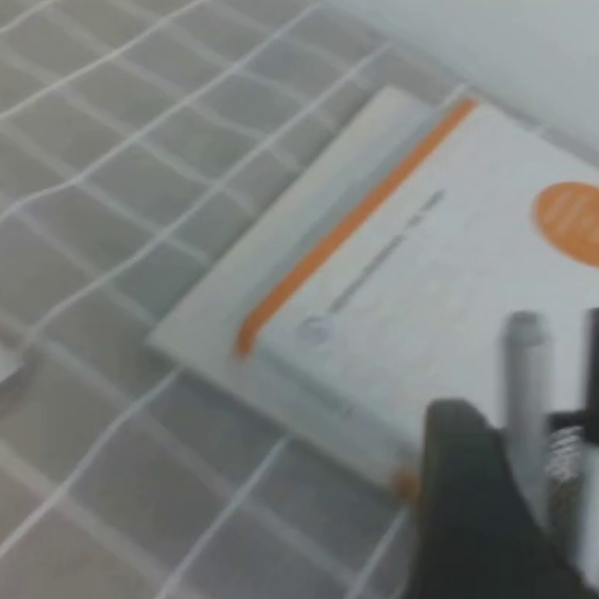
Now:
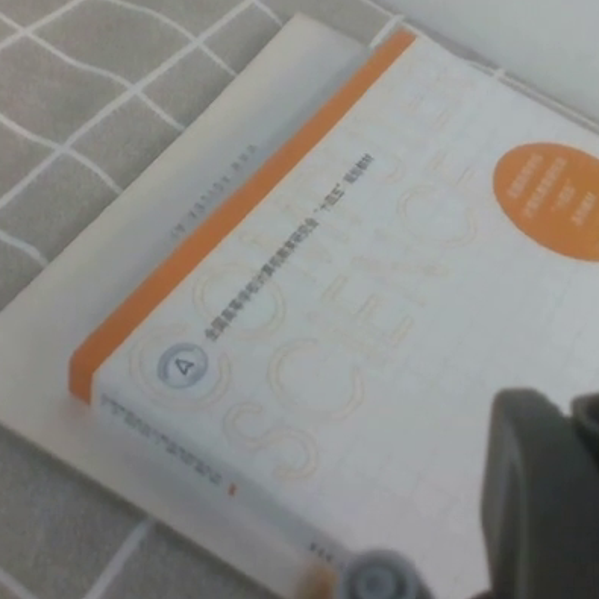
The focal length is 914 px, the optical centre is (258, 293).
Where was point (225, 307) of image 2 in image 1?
[341, 293]
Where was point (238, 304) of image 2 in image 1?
[350, 291]
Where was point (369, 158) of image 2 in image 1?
[441, 192]
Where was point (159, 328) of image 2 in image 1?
[296, 306]
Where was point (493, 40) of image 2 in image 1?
[538, 102]
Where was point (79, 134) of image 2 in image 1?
[228, 175]
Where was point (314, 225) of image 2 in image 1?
[401, 239]
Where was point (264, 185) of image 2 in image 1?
[365, 211]
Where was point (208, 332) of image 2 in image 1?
[330, 310]
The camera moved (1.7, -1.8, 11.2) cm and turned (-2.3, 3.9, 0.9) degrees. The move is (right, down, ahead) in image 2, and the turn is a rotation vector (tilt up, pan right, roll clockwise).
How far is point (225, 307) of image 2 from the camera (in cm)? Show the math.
Same point in image 1: (341, 293)
Lens distortion: small
Corrected for the turn = (341, 293) rotated by (2.3, -3.9, -0.9) degrees = (278, 256)
Shift in x = 278 - 225 = 53 px
Pixels from centre = 278 - 258 = 20 px
Depth = (focal length * move right - pixels from centre * move ahead) / shift = (914 * 1.7 - 20 * 11.2) / 53 = (1553.8 - 224) / 53 = 1329.8 / 53 = 25.1 cm
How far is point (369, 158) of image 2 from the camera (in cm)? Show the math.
Same point in image 1: (441, 192)
Lens distortion: small
Corrected for the turn = (441, 192) rotated by (2.3, -3.9, -0.9) degrees = (376, 154)
Shift in x = 376 - 369 = 7 px, too small to triangulate
Estimated depth ~ 29.6 cm
